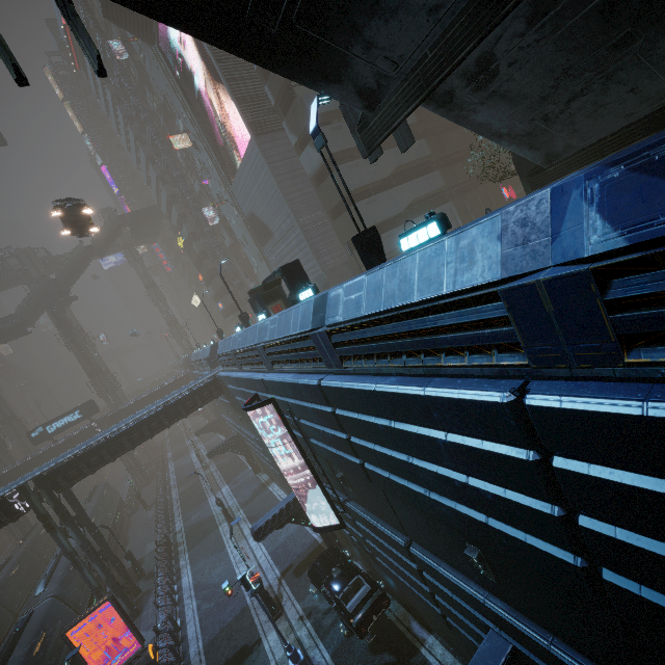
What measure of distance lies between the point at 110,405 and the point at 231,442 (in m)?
34.9

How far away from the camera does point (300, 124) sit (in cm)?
2600

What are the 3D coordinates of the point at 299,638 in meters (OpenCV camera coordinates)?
(-1.57, 14.64, 15.91)

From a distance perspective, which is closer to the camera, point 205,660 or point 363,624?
point 363,624

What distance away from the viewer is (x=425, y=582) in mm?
10750

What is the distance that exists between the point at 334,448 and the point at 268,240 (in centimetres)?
2616

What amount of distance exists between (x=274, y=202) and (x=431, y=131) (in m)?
17.6

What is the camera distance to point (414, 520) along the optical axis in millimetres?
9438

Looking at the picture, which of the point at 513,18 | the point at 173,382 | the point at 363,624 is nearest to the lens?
the point at 513,18

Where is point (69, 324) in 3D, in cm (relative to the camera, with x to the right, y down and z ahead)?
(-4273, -126, 5394)

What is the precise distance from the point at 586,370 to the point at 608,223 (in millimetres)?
1623

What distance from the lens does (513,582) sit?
686 cm

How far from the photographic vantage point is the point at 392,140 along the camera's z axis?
29609mm

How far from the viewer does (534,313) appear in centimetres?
399

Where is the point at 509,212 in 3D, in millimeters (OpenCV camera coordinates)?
(2294, -1554, 4305)

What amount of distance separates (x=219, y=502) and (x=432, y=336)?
2848 centimetres

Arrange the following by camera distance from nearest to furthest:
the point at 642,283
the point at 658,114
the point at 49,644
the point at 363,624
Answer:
the point at 642,283 < the point at 658,114 < the point at 363,624 < the point at 49,644

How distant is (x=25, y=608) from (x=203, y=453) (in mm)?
23817

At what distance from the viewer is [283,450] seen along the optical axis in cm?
2042

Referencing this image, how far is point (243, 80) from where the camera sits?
87.1 feet

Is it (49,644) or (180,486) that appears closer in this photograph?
(49,644)

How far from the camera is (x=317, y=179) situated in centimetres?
2841

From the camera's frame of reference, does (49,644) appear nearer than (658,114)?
No
